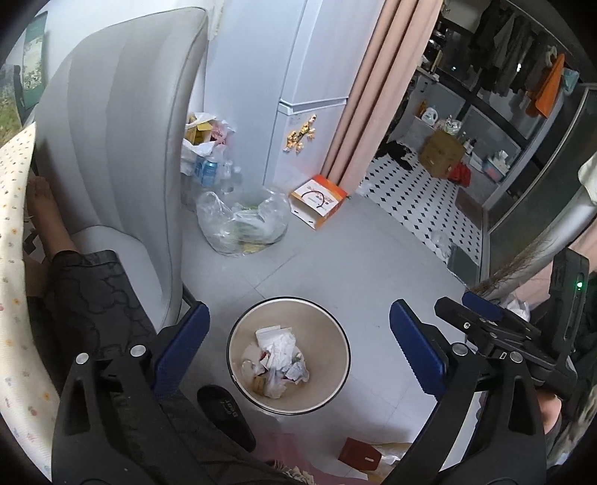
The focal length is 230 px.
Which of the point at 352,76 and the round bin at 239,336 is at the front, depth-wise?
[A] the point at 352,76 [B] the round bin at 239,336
B

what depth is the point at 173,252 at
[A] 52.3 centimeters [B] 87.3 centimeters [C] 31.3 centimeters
C

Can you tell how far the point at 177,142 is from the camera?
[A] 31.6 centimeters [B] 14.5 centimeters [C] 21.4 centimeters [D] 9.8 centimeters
C

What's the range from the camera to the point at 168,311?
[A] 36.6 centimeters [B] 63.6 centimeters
A

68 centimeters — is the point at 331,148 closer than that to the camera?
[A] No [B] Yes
A

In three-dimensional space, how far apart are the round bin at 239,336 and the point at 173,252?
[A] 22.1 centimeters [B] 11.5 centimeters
A

